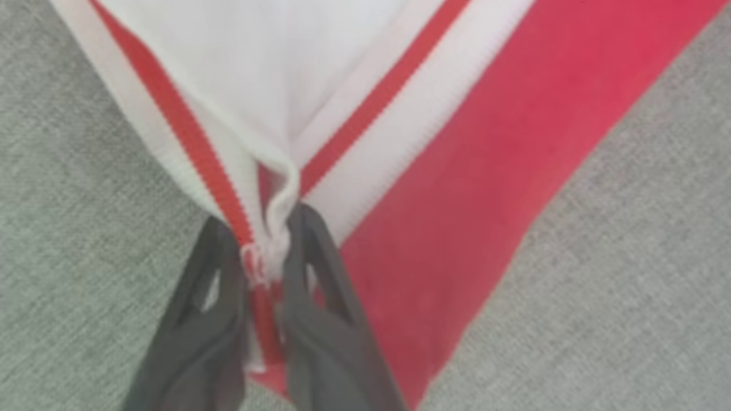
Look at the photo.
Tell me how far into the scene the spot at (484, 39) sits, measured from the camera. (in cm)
13.1 centimeters.

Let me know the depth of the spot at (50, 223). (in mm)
129 millimeters.

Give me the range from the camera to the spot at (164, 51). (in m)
0.116 meters.

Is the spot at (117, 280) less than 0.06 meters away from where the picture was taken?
No.

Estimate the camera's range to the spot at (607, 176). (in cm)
15.4 centimeters.

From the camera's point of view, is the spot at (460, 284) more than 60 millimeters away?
Yes.

